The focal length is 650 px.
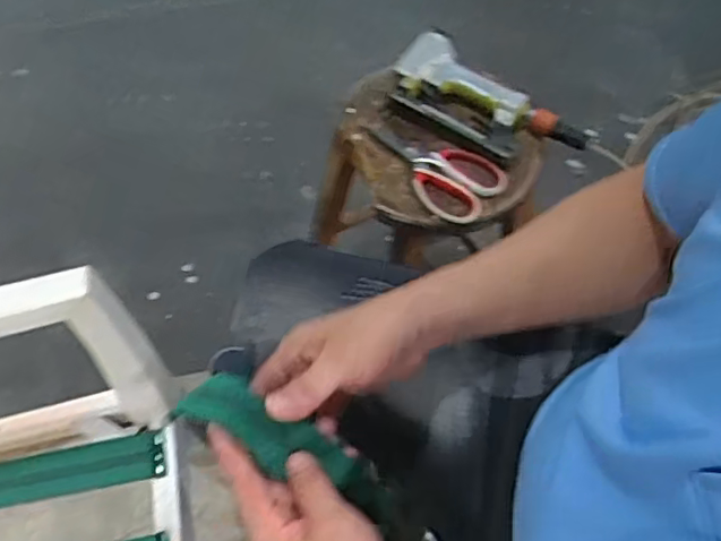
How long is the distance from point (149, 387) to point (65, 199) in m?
0.78

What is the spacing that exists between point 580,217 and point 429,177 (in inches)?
12.10

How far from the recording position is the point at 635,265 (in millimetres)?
484

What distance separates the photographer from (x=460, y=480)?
1.726ft

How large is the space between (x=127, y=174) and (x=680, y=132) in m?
1.04

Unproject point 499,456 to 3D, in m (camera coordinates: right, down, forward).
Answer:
(0.113, 0.151, 0.529)

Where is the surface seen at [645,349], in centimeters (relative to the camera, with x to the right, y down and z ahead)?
(15.1, 4.2, 34.6)

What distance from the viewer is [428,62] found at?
0.80m

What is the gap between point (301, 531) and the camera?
1.407ft

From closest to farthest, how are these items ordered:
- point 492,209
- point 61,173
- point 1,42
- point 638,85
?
point 492,209 → point 61,173 → point 1,42 → point 638,85

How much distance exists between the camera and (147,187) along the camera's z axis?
4.132ft

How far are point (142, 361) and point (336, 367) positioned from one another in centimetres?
22.7

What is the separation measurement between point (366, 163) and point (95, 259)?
0.75 meters

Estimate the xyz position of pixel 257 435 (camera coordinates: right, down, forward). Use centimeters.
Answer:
(-7.2, 11.5, 45.5)

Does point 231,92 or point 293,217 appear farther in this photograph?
point 231,92

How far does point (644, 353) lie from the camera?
34.5cm

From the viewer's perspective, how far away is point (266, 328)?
619mm

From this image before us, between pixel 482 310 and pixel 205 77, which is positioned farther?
pixel 205 77

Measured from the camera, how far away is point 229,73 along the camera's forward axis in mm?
1518

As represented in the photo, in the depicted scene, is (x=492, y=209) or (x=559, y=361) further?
(x=492, y=209)

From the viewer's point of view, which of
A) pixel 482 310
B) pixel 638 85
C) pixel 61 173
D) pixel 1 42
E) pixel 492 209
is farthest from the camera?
pixel 638 85

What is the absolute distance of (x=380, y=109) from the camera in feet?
2.68

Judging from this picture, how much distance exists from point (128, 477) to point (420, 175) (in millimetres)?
454
